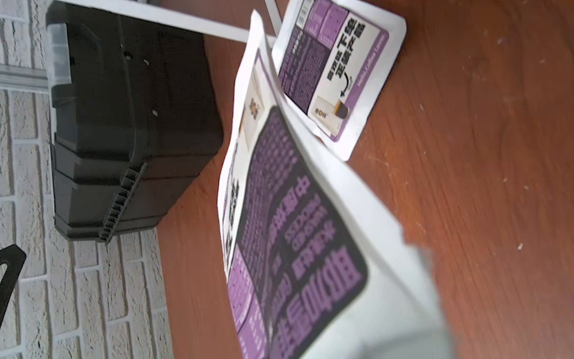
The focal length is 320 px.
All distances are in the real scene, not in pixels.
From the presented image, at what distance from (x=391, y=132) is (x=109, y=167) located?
30.8 centimetres

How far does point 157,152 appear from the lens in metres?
0.369

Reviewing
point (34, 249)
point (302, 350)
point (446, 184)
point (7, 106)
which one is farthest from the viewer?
point (7, 106)

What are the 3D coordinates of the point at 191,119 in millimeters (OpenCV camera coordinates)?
(-119, -69, 401)

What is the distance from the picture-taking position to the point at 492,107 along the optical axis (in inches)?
6.86

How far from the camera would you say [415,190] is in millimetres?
208

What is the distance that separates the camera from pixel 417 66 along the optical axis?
0.683 ft

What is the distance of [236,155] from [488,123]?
0.136 meters

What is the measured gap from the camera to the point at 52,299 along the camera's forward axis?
629 millimetres

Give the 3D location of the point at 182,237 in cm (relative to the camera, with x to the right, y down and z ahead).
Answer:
(-17.9, 9.2, 54.2)

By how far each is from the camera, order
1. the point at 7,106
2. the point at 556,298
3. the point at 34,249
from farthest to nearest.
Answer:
1. the point at 7,106
2. the point at 34,249
3. the point at 556,298

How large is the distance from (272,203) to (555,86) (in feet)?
0.486

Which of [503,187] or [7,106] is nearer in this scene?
[503,187]

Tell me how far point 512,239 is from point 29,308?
0.785 m

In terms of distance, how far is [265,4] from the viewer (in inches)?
13.25

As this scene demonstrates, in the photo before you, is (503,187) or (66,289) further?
(66,289)

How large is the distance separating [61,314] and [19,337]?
2.78 inches

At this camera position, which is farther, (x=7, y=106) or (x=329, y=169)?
(x=7, y=106)

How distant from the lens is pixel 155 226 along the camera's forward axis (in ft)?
2.153

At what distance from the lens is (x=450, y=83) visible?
0.628ft

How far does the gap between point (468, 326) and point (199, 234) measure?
0.389 meters

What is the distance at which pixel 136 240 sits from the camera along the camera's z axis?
0.758 metres

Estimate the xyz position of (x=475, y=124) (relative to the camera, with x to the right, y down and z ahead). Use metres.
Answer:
(0.103, -0.028, 0.181)
